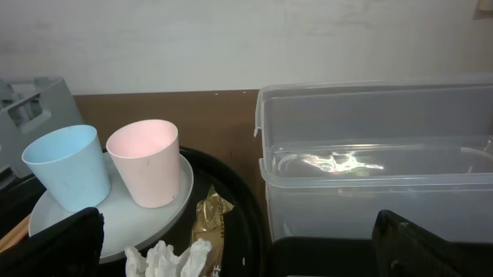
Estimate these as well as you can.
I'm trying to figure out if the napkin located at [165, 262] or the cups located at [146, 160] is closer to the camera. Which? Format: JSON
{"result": "napkin"}
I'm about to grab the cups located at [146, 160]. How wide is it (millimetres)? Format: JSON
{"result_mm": 66}
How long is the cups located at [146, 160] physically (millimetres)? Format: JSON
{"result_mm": 102}
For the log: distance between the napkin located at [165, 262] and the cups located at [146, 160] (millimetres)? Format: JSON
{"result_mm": 102}
